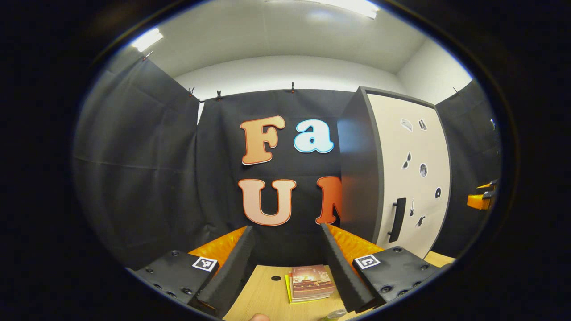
**Tell me how far into the scene point x=296, y=246 sits, measured from the camera. Use meters.**
0.734

**Tell me how far into the scene point x=352, y=120 sits, measured from the camera. Use meters.**
0.452

**Tell me how far into the scene point x=217, y=62 sits, measured from the camera. Use meters.**
1.626

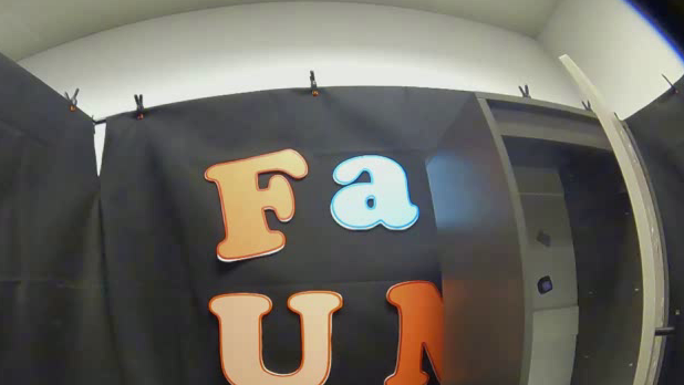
**Tell me how far into the scene point x=300, y=158 sits, measured from the camera. Use meters.**
1.012

**Tell me how far into the scene point x=234, y=264 sits, measured from the camera. Use meters.**
0.874

**Tell me how far into the scene point x=145, y=172 sits, measured from the camera. Use meters.**
0.964

